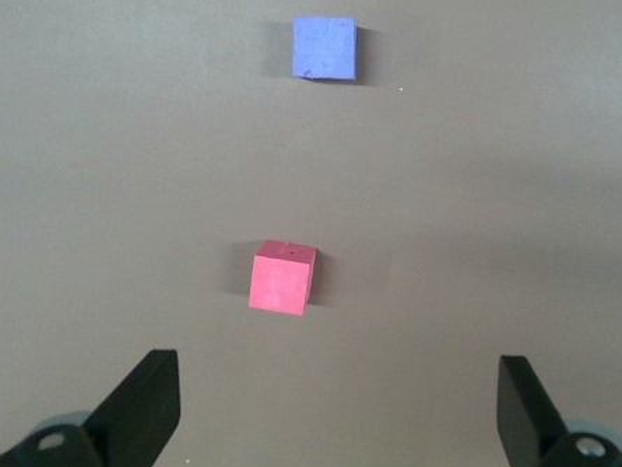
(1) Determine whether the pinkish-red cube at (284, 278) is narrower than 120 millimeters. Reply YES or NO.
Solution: YES.
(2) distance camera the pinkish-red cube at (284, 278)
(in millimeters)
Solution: 579 millimeters.
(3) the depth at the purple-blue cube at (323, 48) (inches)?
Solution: 21.3 inches.
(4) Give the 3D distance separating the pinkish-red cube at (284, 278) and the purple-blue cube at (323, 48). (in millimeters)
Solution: 244 millimeters.
